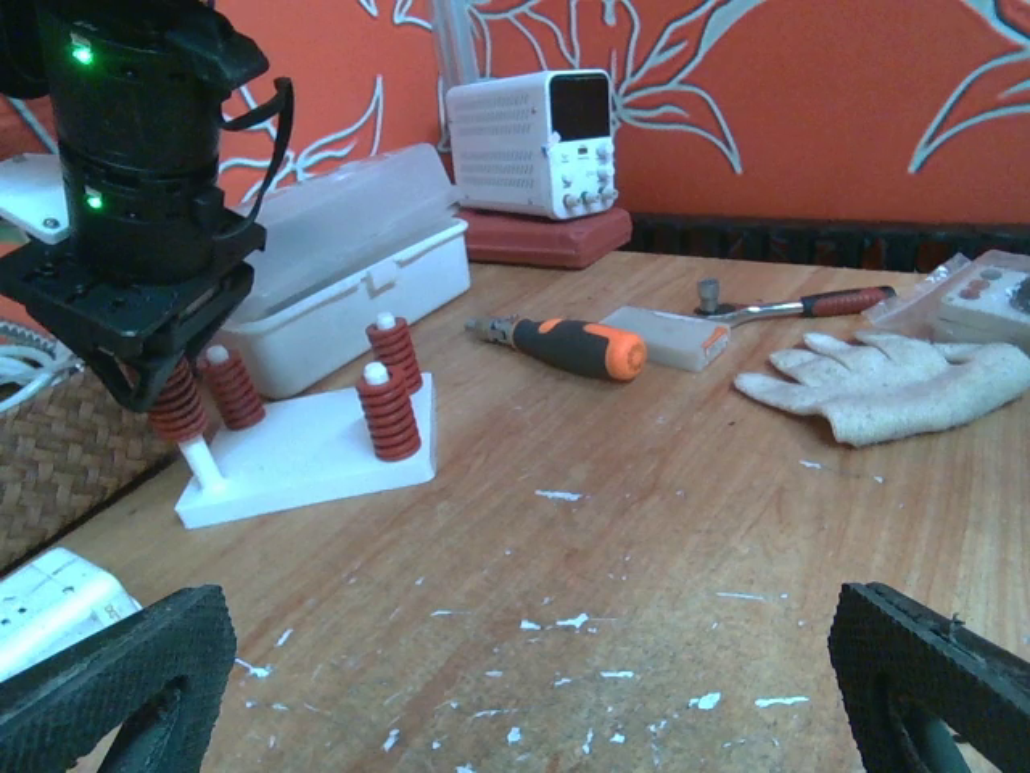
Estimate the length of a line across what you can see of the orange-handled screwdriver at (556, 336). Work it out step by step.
True size ≈ 3.4 cm
Edges: (551, 364), (560, 320)
Size in pixels = √((560 − 551)² + (364 − 320)²) = 45 px
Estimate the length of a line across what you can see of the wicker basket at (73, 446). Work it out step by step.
True size ≈ 7.6 cm
Edges: (16, 407), (87, 511)
Size in pixels = √((87 − 16)² + (511 − 407)²) = 126 px
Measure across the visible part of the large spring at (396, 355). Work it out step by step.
True size ≈ 5.9 cm
Edges: (382, 315), (410, 394)
Size in pixels = √((410 − 382)² + (394 − 315)²) = 84 px
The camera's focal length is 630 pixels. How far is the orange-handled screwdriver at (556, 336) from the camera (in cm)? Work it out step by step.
Distance from the camera = focal length × true size ÷ size in pixels = 630 × 3.4 ÷ 45 = 47.6 cm
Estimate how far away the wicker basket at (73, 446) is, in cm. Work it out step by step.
Distance from the camera = focal length × true size ÷ size in pixels = 630 × 7.6 ÷ 126 = 38.0 cm
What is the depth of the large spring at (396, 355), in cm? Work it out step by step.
Distance from the camera = focal length × true size ÷ size in pixels = 630 × 5.9 ÷ 84 = 44.2 cm
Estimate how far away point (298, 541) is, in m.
0.360
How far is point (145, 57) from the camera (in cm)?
22.0
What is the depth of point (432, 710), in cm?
25.4
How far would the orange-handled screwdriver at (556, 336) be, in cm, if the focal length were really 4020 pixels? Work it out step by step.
Distance from the camera = focal length × true size ÷ size in pixels = 4020 × 3.4 ÷ 45 = 303.7 cm
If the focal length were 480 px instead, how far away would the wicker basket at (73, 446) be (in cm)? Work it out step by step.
Distance from the camera = focal length × true size ÷ size in pixels = 480 × 7.6 ÷ 126 = 29.0 cm
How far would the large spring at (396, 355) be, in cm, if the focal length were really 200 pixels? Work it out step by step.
Distance from the camera = focal length × true size ÷ size in pixels = 200 × 5.9 ÷ 84 = 14.0 cm
